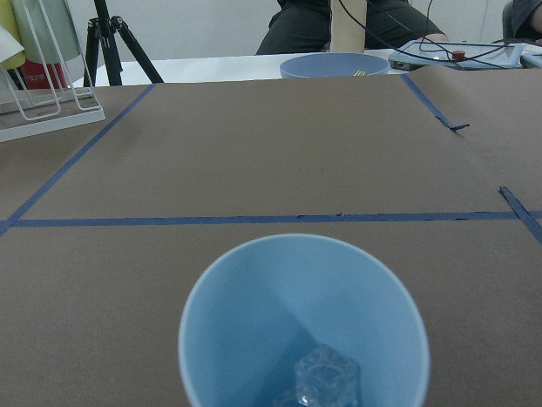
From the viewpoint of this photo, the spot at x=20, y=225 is 327 mm away.
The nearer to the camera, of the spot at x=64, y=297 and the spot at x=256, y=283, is the spot at x=256, y=283.
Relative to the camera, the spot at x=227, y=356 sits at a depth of 151 mm.
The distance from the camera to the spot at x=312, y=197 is 338 mm.
